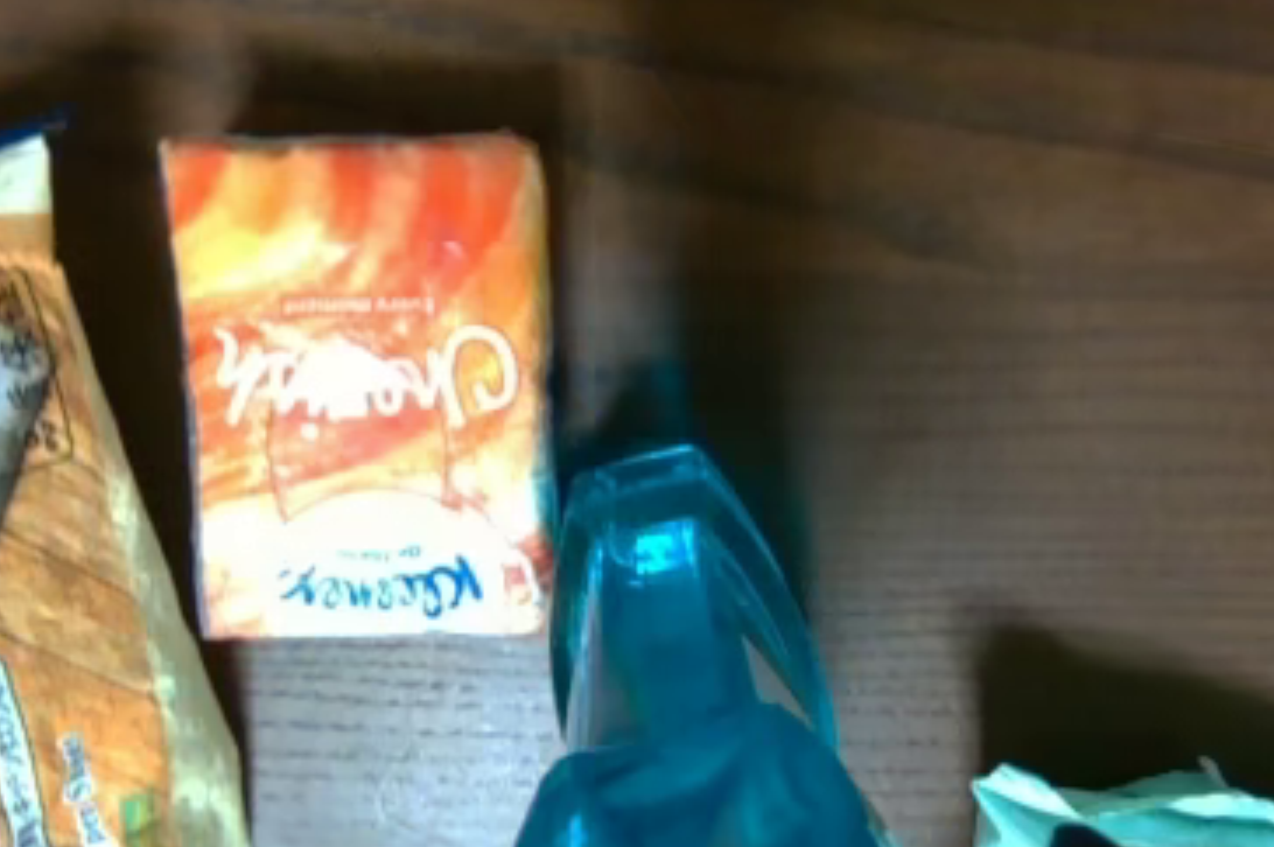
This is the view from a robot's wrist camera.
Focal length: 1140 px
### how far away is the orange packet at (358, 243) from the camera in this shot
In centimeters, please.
Approximately 15.4 cm.

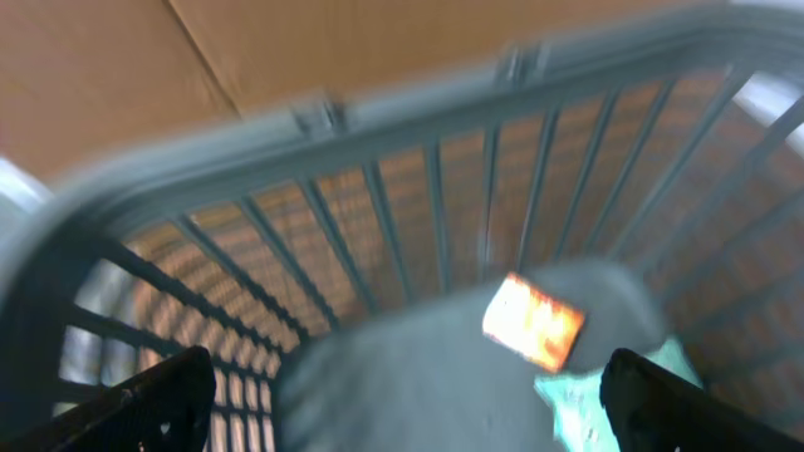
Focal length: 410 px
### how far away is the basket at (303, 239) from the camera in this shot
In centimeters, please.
Approximately 26.4 cm.

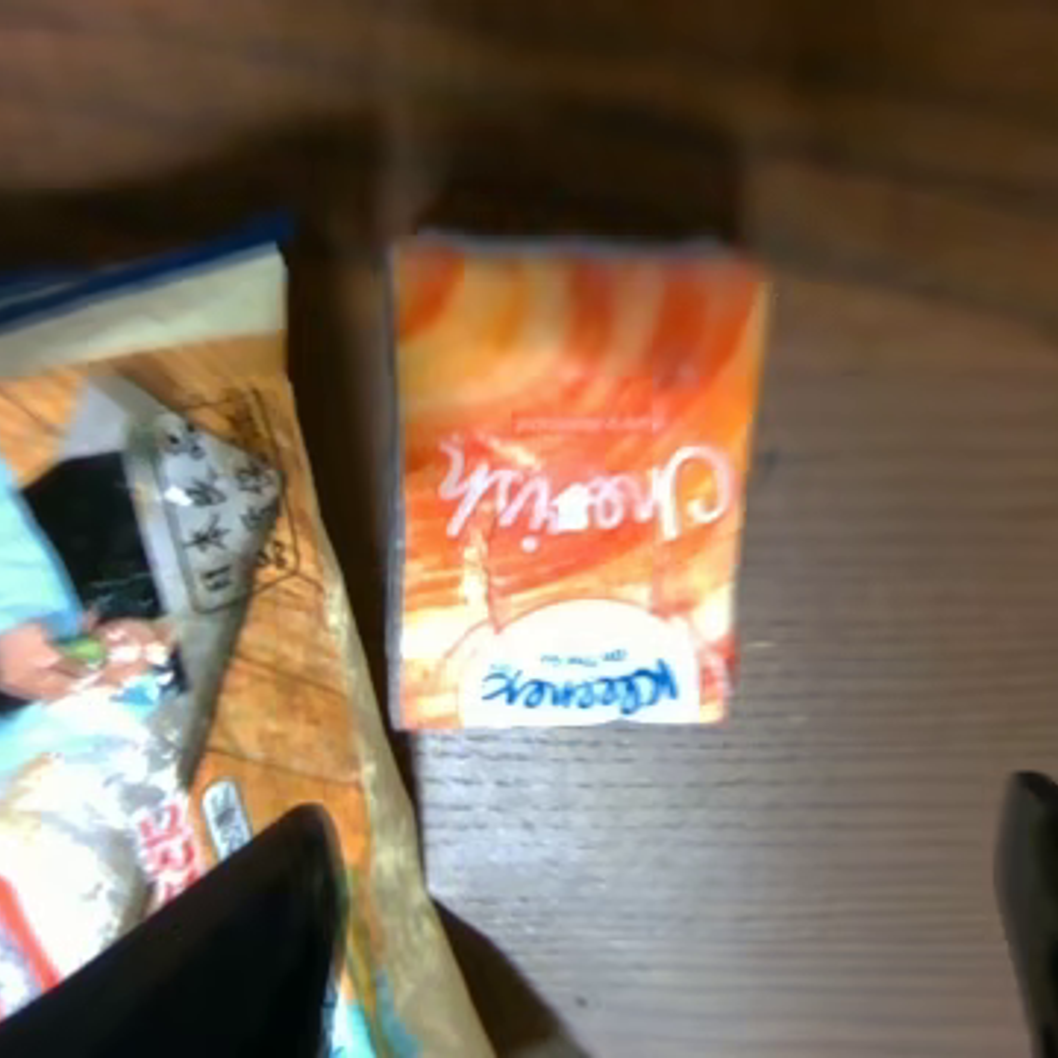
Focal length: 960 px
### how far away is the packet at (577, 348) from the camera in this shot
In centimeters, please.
Approximately 12.8 cm.

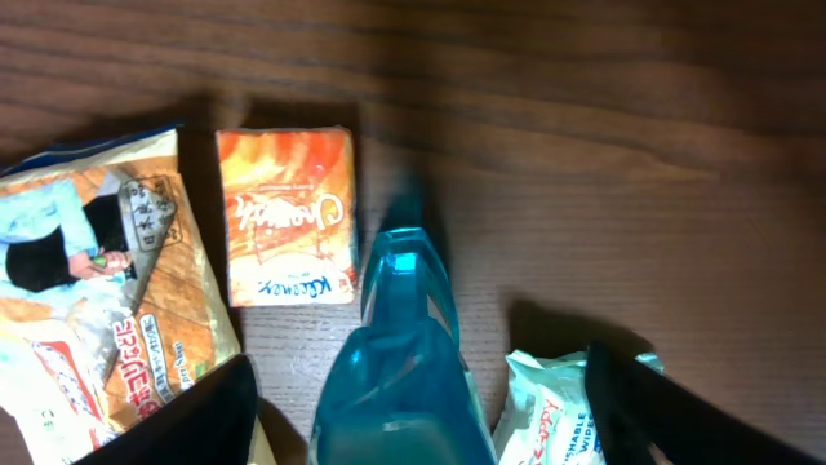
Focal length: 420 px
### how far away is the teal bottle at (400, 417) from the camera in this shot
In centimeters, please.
Approximately 7.3 cm.

